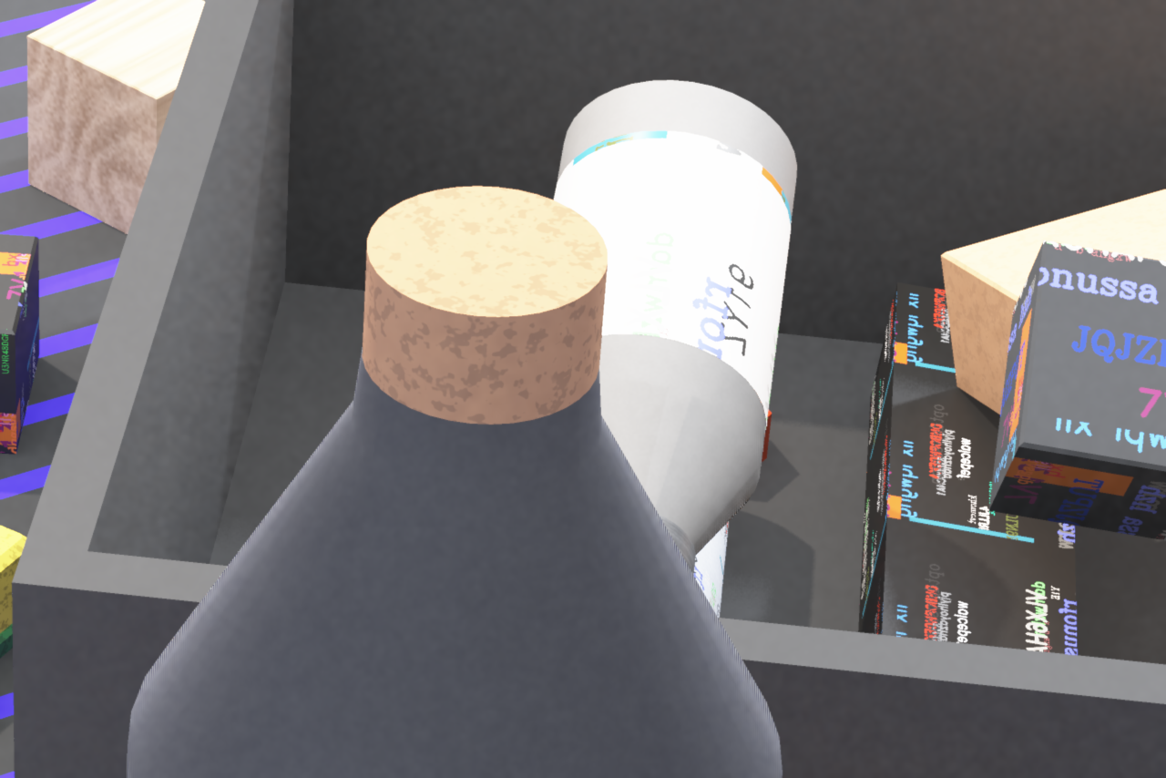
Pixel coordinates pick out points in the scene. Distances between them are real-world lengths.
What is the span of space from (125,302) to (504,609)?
1.117ft

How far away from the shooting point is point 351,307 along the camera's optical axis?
1069mm

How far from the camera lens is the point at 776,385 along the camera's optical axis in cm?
105.2

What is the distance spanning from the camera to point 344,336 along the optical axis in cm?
105.7

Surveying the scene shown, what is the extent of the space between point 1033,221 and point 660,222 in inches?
7.67

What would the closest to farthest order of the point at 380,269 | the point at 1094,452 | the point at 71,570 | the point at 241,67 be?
1. the point at 380,269
2. the point at 71,570
3. the point at 1094,452
4. the point at 241,67

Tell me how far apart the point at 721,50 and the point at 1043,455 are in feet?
0.694

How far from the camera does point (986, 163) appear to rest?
1039mm

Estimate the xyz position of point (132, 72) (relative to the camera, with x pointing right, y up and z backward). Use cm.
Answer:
(-11.5, 8.1, -107.4)

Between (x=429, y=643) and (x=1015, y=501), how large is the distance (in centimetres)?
36.5

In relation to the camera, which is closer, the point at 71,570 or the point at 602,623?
the point at 602,623

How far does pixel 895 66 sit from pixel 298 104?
14.9 centimetres

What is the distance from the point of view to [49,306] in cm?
106.5

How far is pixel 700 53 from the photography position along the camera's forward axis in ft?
3.374

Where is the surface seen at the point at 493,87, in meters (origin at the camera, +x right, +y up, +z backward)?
(-0.022, 0.074, -1.039)

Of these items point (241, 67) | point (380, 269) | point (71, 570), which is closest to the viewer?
point (380, 269)

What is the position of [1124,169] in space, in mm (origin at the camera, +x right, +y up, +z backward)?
(133, 54, -1036)

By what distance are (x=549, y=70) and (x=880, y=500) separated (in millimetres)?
146

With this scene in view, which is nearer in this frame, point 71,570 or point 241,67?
point 71,570

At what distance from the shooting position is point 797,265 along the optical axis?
3.478 ft

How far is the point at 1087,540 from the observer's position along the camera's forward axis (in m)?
1.006

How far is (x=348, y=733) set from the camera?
0.528 meters

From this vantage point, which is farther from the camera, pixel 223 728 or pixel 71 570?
pixel 71 570
